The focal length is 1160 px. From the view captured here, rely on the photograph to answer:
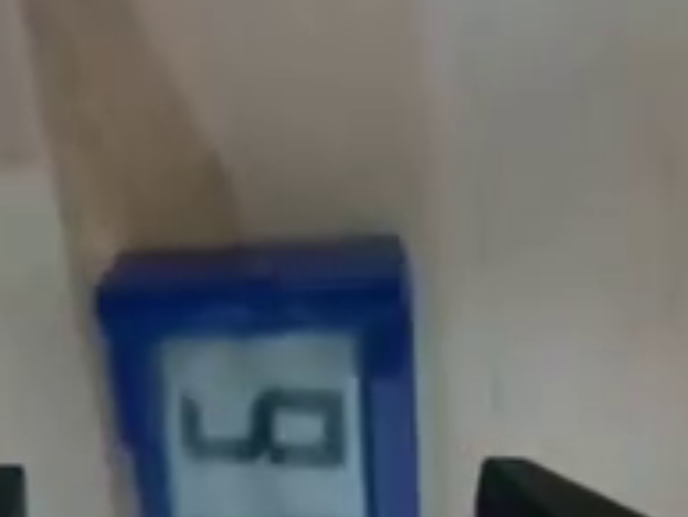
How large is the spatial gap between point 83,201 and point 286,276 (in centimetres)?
2.6

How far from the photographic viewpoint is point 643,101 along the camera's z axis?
0.131 m

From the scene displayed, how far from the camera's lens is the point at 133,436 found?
5.27 inches

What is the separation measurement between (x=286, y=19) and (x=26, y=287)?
4.4 cm

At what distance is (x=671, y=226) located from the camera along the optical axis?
0.441 feet

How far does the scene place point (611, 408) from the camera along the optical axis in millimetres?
140

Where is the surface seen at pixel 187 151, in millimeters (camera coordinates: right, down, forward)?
(-18, -12, 133)

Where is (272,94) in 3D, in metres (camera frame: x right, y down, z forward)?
(-0.008, -0.018, 0.131)

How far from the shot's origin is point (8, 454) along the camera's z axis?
143 mm

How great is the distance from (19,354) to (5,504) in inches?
1.96

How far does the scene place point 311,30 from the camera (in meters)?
0.129

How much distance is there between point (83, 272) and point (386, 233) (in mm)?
36

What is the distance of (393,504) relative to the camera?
13.5 centimetres

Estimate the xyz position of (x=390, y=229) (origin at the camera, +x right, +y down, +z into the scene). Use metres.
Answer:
(0.005, -0.003, 0.135)

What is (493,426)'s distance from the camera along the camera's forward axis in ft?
0.463

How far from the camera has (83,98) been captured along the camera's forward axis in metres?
0.131
